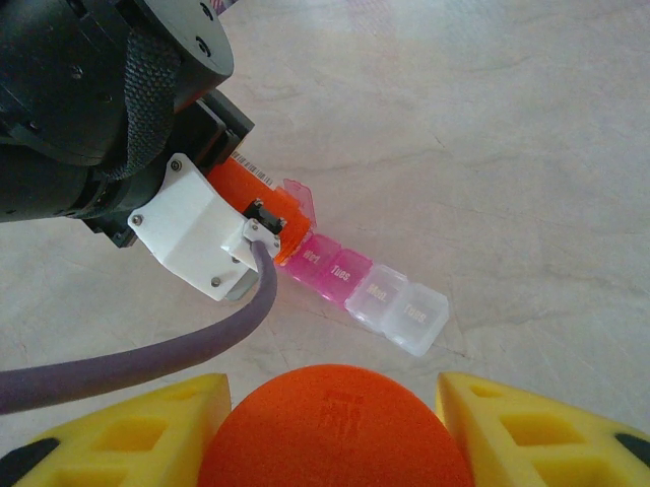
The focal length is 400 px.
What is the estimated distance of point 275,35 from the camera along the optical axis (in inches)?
23.04

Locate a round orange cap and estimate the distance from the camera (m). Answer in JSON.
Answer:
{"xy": [330, 421], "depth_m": 0.070}

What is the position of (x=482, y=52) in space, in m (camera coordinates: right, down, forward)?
(0.172, -0.204, 0.419)

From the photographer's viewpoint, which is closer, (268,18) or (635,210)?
(635,210)

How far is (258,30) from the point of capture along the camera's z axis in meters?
0.613

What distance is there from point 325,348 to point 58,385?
8.61 inches

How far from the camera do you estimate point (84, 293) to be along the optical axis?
0.375 metres

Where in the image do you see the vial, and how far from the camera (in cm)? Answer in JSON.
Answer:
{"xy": [254, 191], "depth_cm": 24.3}

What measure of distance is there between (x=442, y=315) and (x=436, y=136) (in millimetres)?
187

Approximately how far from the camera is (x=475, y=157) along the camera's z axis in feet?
1.102

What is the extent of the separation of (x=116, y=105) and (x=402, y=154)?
0.285 m

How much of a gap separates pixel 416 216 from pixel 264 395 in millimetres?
263

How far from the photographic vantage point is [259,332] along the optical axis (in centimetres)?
29.7

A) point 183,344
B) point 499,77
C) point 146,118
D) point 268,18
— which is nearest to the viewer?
point 183,344

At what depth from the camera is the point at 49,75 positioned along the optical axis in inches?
4.17

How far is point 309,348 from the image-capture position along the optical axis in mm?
277

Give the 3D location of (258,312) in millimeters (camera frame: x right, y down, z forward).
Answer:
(-18, 20, 117)

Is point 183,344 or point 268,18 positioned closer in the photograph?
point 183,344

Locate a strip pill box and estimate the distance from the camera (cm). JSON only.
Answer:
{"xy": [376, 288], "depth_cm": 26.5}

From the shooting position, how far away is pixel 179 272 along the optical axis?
0.728 feet
